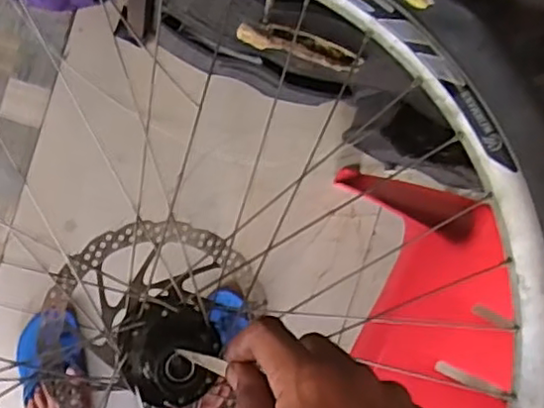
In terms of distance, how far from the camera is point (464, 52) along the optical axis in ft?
1.599

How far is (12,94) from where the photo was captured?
1.022 m

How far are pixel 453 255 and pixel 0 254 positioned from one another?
711mm

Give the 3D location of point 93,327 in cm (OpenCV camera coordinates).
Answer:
(-13.2, 9.1, 47.7)

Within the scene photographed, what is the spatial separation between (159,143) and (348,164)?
33.6 centimetres

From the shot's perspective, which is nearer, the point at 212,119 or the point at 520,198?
the point at 520,198

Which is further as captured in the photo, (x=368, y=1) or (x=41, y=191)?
(x=41, y=191)

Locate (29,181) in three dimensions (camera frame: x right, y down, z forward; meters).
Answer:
(-0.396, -0.036, 1.046)

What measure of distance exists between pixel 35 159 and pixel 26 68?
146 mm

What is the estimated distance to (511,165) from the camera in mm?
509

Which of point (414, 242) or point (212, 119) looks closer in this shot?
point (414, 242)

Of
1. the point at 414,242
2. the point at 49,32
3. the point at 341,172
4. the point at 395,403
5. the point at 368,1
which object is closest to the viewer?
the point at 395,403

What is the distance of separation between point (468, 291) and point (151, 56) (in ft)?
1.977

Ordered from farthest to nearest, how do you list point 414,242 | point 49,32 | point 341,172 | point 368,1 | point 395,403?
point 341,172 → point 49,32 → point 414,242 → point 368,1 → point 395,403

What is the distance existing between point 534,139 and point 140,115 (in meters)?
0.689

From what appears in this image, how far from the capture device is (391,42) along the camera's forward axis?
19.42 inches

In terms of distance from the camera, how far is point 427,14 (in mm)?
480

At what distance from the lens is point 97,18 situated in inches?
40.42

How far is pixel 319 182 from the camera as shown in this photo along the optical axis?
1.141 metres

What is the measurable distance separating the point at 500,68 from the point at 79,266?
345mm

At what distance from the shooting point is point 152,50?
102.7 cm

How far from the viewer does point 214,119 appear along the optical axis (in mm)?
1122

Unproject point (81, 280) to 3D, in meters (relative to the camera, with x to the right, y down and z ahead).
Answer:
(-0.142, 0.057, 0.480)
